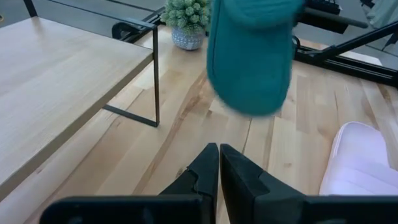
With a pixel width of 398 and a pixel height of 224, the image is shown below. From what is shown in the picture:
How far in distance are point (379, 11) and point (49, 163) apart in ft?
13.775

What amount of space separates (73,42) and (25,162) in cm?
18.0

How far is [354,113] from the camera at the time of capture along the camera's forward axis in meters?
0.465

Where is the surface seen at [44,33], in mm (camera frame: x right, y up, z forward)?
(-202, 103, 275)

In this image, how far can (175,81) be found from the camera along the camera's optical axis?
0.481 meters

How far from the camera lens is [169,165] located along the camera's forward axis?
1.054ft

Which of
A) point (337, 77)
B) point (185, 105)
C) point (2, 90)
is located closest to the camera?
point (2, 90)

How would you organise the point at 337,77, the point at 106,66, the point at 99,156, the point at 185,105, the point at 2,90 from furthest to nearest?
the point at 337,77, the point at 185,105, the point at 99,156, the point at 106,66, the point at 2,90

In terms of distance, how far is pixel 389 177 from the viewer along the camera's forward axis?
0.282 meters

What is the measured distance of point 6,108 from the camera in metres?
0.178

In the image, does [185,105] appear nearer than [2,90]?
No

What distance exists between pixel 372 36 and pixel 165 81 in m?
0.535

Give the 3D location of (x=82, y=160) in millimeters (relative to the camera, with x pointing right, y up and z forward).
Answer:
(-173, -72, 310)

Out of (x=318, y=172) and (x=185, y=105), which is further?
(x=185, y=105)

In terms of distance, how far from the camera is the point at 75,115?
7.25 inches

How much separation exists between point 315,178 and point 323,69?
38.3 centimetres

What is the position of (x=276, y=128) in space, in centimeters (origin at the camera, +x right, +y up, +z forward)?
(15.0, -3.2, 40.6)

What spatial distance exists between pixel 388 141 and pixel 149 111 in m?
0.476

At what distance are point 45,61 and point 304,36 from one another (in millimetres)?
776

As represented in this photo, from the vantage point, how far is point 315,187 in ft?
1.056

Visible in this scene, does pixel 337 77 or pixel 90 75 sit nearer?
pixel 90 75

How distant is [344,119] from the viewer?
44.8 centimetres

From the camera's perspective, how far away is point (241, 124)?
1.327 ft
